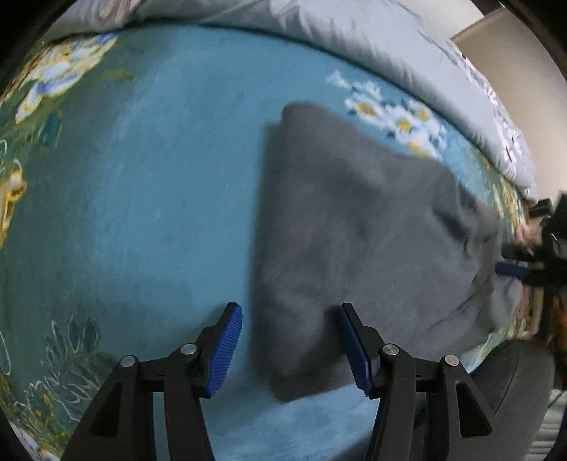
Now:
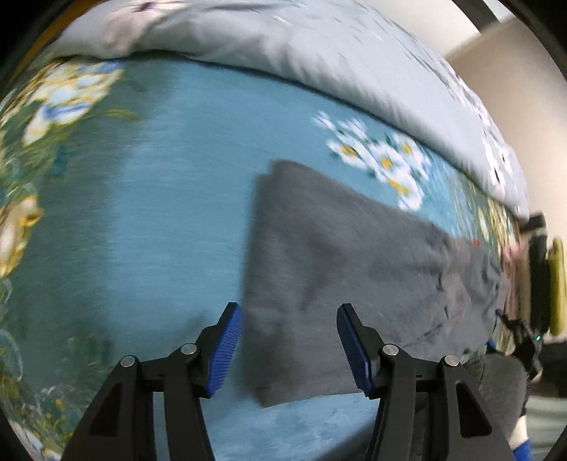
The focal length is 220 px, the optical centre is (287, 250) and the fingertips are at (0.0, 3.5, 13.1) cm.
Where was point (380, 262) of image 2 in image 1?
[405, 222]
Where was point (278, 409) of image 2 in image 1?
[297, 401]
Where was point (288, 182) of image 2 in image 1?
[303, 126]
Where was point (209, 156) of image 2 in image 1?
[213, 107]
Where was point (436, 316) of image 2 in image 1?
[465, 287]
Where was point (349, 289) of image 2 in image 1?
[372, 255]
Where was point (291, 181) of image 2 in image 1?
[307, 125]
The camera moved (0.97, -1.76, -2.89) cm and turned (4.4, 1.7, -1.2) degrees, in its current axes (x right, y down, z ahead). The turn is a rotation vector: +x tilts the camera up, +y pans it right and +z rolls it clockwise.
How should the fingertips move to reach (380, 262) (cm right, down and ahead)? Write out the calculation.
In image 1: (405, 222)
Lens distortion: too large to triangulate
Depth ≈ 20.5 cm
Right of the camera ≈ 9.3 cm
Down from the camera ≈ 1.2 cm
From the fingertips = (right, down, depth) - fingertips = (9.3, 1.2, 20.5) - (0.0, 3.5, 13.1) = (9.3, -2.3, 7.4) cm
Between the fingers? no
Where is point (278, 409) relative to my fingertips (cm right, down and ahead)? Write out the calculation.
In image 1: (297, 401)
Lens distortion: too large to triangulate
Depth ≈ 15.3 cm
Right of the camera ≈ -0.8 cm
Down from the camera ≈ 13.7 cm
From the fingertips = (right, down, depth) - fingertips = (-0.8, 13.7, 15.3) - (0.0, 3.5, 13.1) = (-0.8, 10.2, 2.2) cm
Between the fingers? no
